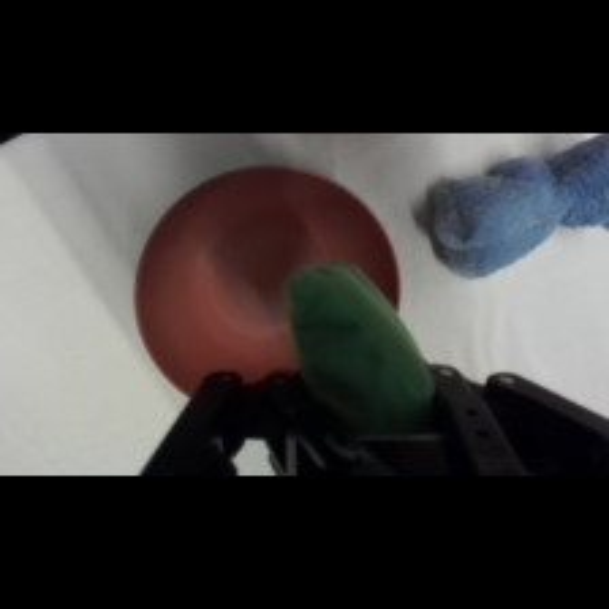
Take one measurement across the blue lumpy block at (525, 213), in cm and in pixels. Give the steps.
Real size ≈ 6.6 cm
Edge pixels: (510, 162), (535, 245)
Apparent size = sqrt((535 - 510)^2 + (245 - 162)^2) = 87 px
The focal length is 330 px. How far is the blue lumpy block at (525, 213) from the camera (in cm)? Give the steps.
Distance from the camera = focal length * real size / apparent size = 330 * 6.6 / 87 = 25.0 cm
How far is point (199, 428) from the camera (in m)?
0.09
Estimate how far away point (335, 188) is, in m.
0.21
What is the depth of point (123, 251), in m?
0.25
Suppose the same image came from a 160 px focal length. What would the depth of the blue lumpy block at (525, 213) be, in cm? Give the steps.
Distance from the camera = focal length * real size / apparent size = 160 * 6.6 / 87 = 12.1 cm
